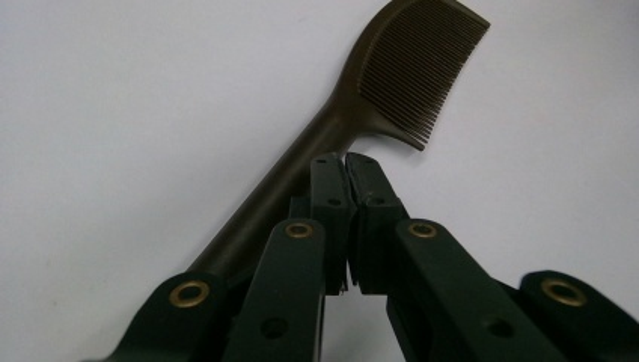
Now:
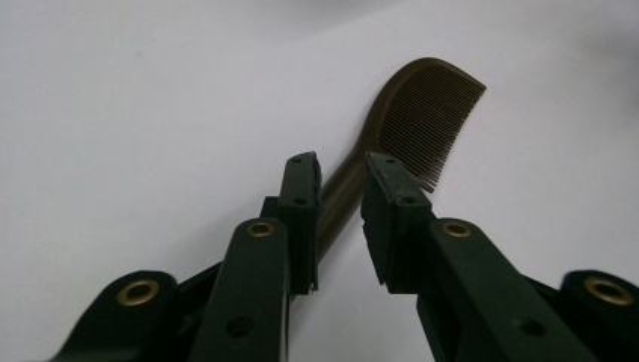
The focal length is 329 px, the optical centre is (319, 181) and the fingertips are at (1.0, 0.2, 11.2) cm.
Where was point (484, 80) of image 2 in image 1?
[488, 16]
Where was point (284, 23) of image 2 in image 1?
out of view
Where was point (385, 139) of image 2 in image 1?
[367, 88]
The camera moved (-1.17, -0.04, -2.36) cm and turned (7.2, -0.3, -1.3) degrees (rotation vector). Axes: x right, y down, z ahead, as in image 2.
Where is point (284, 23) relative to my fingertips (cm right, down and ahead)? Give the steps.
Match in image 1: out of view, so can't triangulate
Depth: about 22.0 cm
Right of the camera = (x - centre x) * depth / focal length = (284 - 319) * 22.0 / 329 = -2.3 cm
Down from the camera = (y - centre y) * depth / focal length = (23 - 181) * 22.0 / 329 = -10.6 cm
Offset = (right, down, depth) - fingertips = (-2.3, -10.6, 22.0) - (1.0, 0.2, 11.2) = (-3.3, -10.8, 10.8) cm
Is that point where the fingertips would close? no
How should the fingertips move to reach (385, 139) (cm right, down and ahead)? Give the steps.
Match in image 1: (367, 88)
Lens distortion: small
Corrected for the turn = (367, 88) rotated by (-7.2, 0.3, 1.3) degrees = (369, 132)
Disparity in x = 369 - 385 = -16 px
Pixels from centre = 369 - 319 = 50 px
Depth = (focal length * move right - pixels from centre * move ahead) / disparity = (329 * (-1.17) - 50 * (-2.36)) / (-16) = (-384.93 - (-118)) / (-16) = -266.93 / (-16) = 16.7 cm
Right of the camera = (x - centre x) * depth / focal length = (385 - 319) * 16.7 / 329 = 3.4 cm
Down from the camera = (y - centre y) * depth / focal length = (139 - 181) * 16.7 / 329 = -2.1 cm
Offset = (right, down, depth) - fingertips = (3.4, -2.1, 16.7) - (1.0, 0.2, 11.2) = (2.4, -2.3, 5.5) cm
Is that point where the fingertips would close? no
